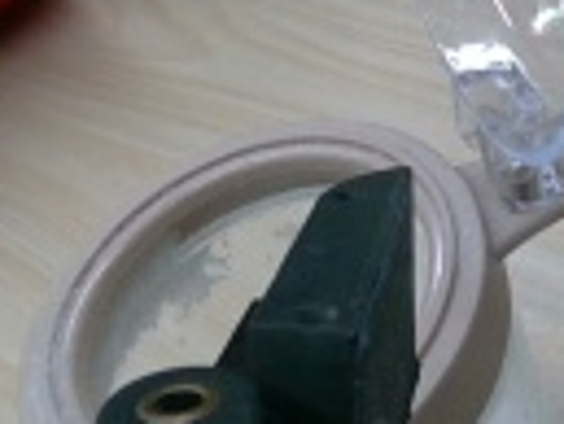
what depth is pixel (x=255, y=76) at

36.4 centimeters

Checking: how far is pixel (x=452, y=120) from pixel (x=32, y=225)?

15.0 centimeters

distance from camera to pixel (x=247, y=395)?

7.2 centimeters

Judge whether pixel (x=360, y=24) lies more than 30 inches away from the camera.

no

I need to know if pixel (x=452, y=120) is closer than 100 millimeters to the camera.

no

